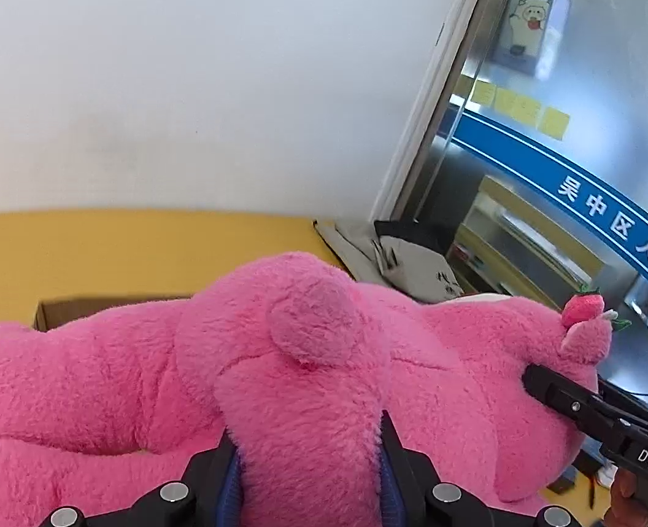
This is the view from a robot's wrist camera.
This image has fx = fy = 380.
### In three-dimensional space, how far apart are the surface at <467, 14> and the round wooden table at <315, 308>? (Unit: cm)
The camera can't see the round wooden table from here.

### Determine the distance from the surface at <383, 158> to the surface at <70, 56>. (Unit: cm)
81.7 cm.

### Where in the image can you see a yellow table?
<7, 254>

